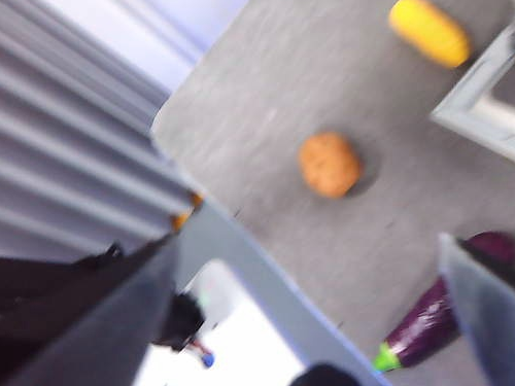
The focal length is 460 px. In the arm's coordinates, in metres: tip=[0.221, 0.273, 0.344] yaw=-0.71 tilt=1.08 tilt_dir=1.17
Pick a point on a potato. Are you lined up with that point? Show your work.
Potato: pixel (331, 164)
Going straight down, the gripper lands: below the picture
Gap right in the picture ≈ -0.130 m
Gap up in the picture ≈ 0.237 m
Picture right, in the arm's axes = (cos(yaw), sin(yaw)) = (cos(-0.71), sin(-0.71)) = (0.758, -0.652)
Picture up, in the arm's axes = (-sin(yaw), cos(yaw)) = (0.652, 0.758)
Move = gap right × picture right + gap up × picture up = -0.130 × (0.758, -0.652) + 0.237 × (0.652, 0.758) = (0.056, 0.264) m
Goal = tip + move = (0.221, 0.273) + (0.056, 0.264) = (0.277, 0.537) m
Length of the move = √(0.056² + 0.264²) = 0.270 m
Lined up (within 0.02 m)? 0.270 ≥ 0.02, so no
